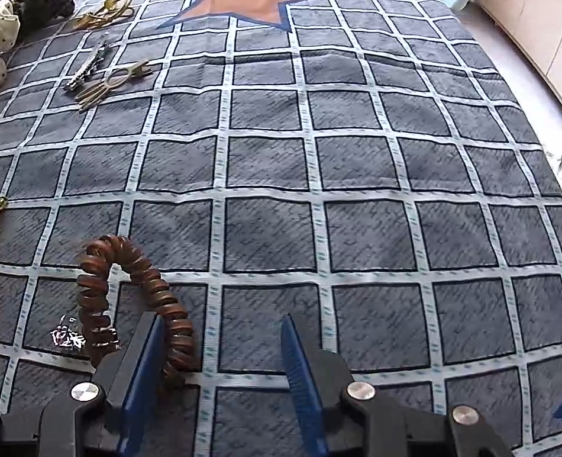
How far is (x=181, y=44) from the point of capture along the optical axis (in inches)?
9.15

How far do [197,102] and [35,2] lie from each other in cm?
24.6

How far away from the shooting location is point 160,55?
0.739 ft

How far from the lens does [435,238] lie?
0.498 feet

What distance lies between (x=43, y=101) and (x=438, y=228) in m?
0.257

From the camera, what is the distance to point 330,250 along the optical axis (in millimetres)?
148

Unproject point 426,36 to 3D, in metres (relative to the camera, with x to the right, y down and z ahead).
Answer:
(0.124, -0.151, 0.248)

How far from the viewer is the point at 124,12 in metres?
0.272

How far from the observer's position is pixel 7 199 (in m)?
0.161

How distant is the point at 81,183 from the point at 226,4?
0.209 metres

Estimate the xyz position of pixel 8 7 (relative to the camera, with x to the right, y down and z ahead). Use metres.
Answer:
(-0.240, -0.211, 0.219)

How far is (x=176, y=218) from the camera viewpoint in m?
0.155

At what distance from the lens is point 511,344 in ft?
0.415

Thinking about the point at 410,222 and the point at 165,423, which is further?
the point at 410,222

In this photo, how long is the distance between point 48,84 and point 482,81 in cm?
31.9

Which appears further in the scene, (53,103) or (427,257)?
(53,103)

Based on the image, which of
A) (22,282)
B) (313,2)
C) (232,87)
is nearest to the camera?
(22,282)
